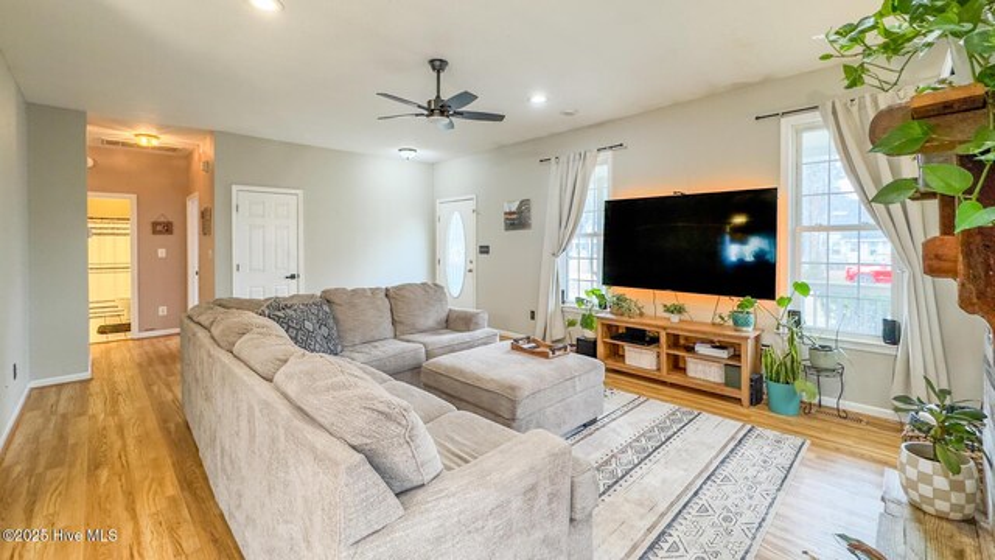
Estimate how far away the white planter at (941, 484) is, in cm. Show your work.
Edges: (899, 480), (978, 480)
Physical span ~ 21.8 cm
Span in the image = 978 - 899 = 79 px
Focal length ~ 440 px
Depth = focal length * physical span / span in the image = 440 * 21.8 / 79 = 121.4 cm
